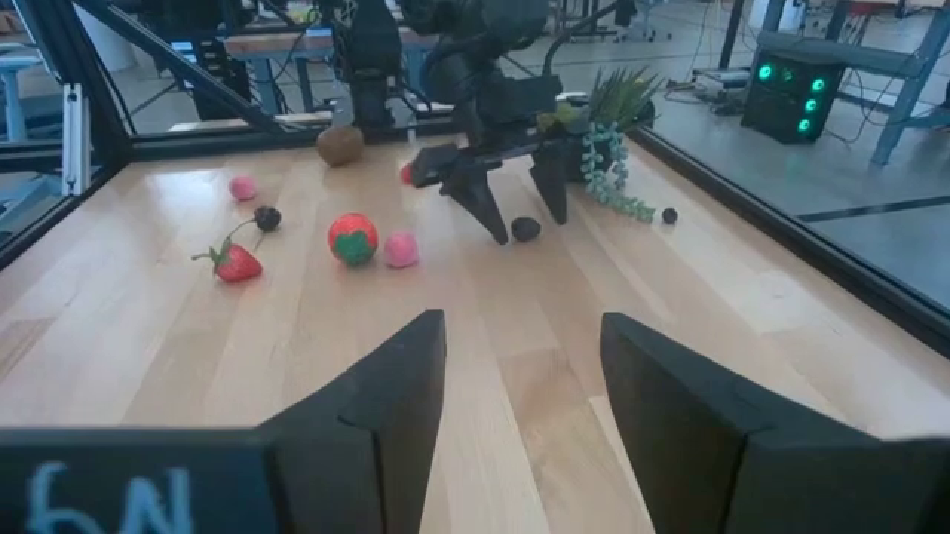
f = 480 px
In the camera image, with column numbers increasing leftward, does the dark berry near (x=264, y=214) have a smaller or larger column number than the gripper?
=> Larger
A stop to keep the dark berry near (x=264, y=214) from being shoved away by the gripper should go on which side of the dark berry near (x=264, y=214), left or right, in the camera's view?
=> Left
